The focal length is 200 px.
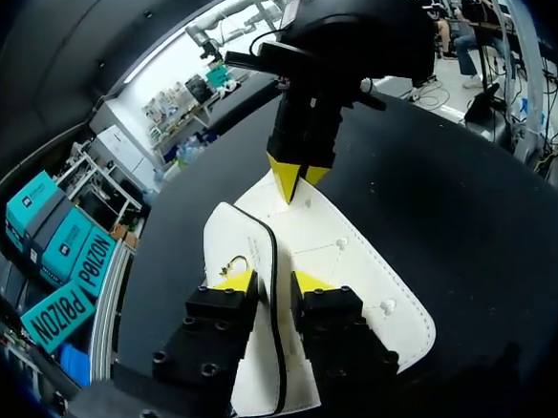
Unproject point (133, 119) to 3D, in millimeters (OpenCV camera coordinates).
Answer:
(-3815, -2304, 3897)

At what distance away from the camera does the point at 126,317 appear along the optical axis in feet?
0.95

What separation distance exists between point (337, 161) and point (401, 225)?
124mm

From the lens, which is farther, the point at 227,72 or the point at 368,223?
the point at 227,72

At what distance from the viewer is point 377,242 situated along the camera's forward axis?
15.3cm

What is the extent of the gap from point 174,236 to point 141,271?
131 millimetres

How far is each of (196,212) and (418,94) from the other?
2304 millimetres

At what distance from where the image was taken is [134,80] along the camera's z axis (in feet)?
11.10

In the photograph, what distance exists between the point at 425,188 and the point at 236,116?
99.1 cm

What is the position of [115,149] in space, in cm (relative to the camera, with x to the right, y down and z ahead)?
(-343.2, -121.3, 306.8)

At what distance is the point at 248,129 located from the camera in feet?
1.71

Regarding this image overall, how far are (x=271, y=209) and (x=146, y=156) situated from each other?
201.56 inches

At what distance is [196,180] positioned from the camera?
0.49 metres

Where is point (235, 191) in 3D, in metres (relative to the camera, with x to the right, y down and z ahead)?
(-0.073, -0.030, 0.336)

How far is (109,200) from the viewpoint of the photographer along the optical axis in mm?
2621

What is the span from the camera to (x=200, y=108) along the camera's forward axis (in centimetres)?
394.9

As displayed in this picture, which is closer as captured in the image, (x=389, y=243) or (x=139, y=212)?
(x=389, y=243)

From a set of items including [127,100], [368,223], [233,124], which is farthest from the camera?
[127,100]

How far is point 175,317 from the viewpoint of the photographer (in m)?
0.22

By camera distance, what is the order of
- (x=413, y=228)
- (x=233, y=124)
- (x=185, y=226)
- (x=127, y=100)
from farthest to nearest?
(x=127, y=100) > (x=233, y=124) > (x=185, y=226) > (x=413, y=228)

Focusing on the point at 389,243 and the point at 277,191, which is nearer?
the point at 389,243

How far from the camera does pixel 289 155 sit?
0.14 meters

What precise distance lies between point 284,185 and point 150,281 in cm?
33.8
